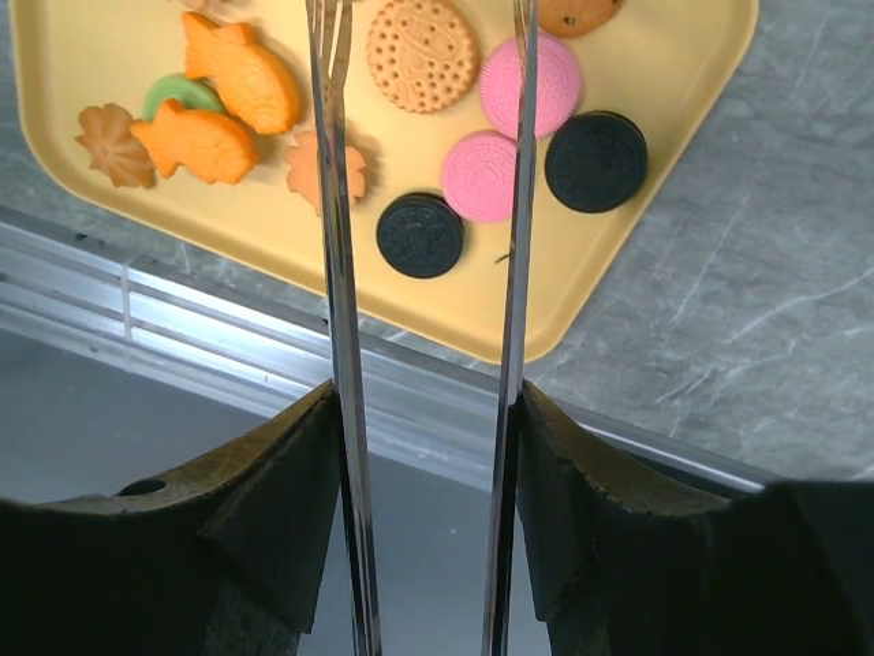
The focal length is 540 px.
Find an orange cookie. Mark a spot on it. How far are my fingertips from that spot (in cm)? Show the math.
Where the fingertips would meet: at (428, 392), depth ≈ 14.9 cm
Orange cookie: at (424, 51), depth ≈ 23.1 cm
Ahead = object depth - fingertip depth = 23.1 - 14.9 = 8.2 cm
Right of the fingertips ≈ -0.5 cm
Down from the fingertips ≈ -13.7 cm
Distance = √(ahead² + right² + down²) = √(8.2² + (-0.5)² + (-13.7)²) = 16.0 cm
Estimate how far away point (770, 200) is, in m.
0.258
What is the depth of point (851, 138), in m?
0.238
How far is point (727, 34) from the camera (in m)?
0.218
